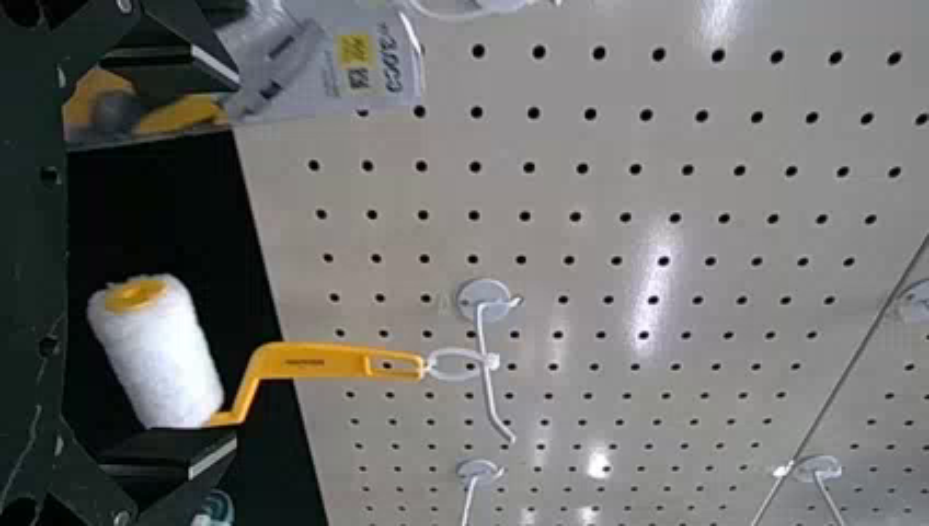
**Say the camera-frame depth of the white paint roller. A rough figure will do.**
0.22 m

